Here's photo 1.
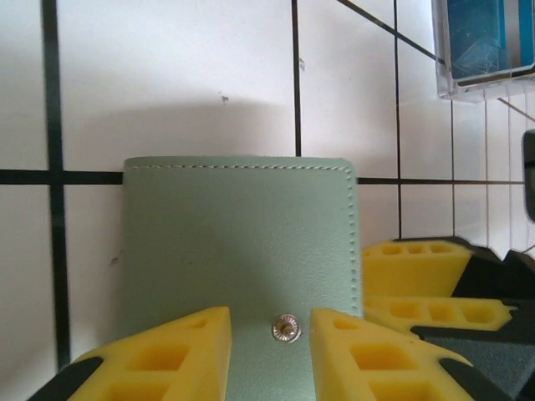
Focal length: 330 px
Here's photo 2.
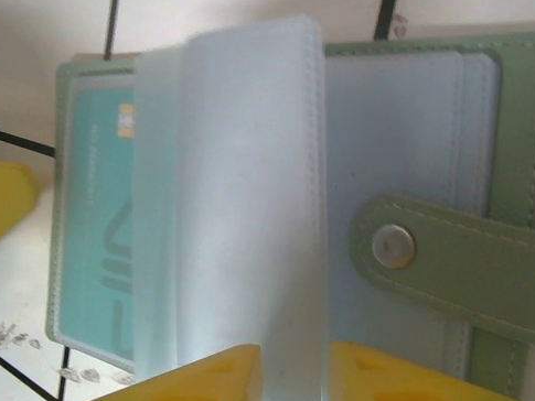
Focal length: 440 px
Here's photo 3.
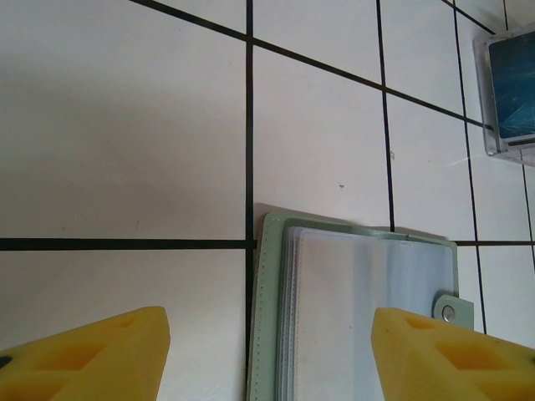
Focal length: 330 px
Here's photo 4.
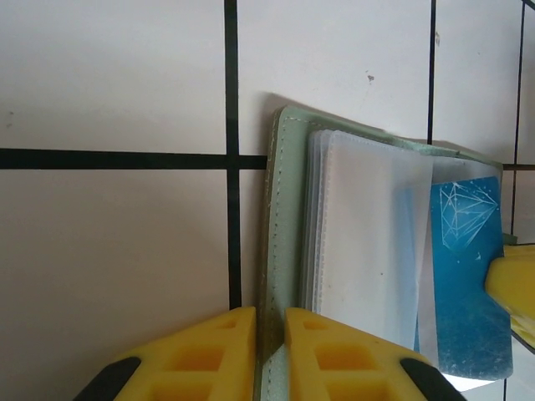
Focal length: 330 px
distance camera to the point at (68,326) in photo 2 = 0.158 metres.
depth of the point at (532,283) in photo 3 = 0.296 metres.
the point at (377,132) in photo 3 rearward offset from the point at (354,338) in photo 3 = 0.040 metres.
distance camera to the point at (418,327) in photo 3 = 0.077 metres.
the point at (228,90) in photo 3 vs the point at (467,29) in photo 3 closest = The point at (228,90) in photo 3.
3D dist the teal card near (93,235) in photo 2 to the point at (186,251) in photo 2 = 0.053 metres.
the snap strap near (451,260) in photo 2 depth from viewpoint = 0.095 metres.
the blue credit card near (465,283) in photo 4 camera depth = 0.135 metres.
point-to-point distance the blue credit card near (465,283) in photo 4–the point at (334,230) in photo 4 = 0.073 metres.
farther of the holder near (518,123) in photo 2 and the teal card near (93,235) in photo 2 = The teal card.
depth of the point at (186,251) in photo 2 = 0.112 metres.
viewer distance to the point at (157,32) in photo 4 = 0.077 metres.
